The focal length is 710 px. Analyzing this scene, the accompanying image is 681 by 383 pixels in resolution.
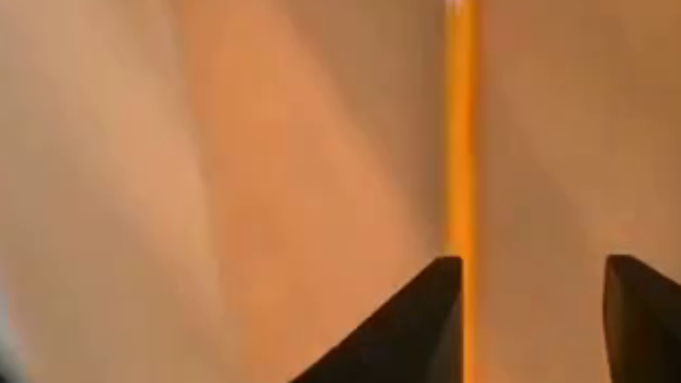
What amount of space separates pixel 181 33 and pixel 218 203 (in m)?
0.052

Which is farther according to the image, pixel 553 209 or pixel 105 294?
pixel 105 294

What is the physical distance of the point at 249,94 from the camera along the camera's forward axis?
0.210 metres

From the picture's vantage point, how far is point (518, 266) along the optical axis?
0.640 ft

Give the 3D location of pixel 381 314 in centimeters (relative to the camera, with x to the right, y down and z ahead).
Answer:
(0.5, 1.4, 8.4)

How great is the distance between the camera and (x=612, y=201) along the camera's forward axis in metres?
0.177

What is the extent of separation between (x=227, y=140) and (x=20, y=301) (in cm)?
11.3

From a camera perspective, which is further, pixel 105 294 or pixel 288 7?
pixel 105 294

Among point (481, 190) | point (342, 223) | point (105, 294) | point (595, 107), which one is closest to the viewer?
point (595, 107)

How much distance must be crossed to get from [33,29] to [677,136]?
191 mm

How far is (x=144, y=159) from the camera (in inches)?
9.16

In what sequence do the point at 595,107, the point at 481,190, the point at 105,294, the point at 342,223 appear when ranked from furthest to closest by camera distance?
1. the point at 105,294
2. the point at 342,223
3. the point at 481,190
4. the point at 595,107

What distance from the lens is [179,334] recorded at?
0.254 metres

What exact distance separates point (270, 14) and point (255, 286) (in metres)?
0.087

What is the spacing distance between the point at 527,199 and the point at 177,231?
0.114m

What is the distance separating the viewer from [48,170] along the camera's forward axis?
0.819 feet

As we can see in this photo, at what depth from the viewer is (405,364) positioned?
0.232 ft

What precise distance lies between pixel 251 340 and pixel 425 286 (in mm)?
160

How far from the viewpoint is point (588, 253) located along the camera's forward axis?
185mm

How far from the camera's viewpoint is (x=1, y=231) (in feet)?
0.882

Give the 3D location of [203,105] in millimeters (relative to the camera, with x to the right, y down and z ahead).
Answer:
(-39, -25, 217)

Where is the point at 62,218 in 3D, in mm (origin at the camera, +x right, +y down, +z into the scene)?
(-91, 9, 255)
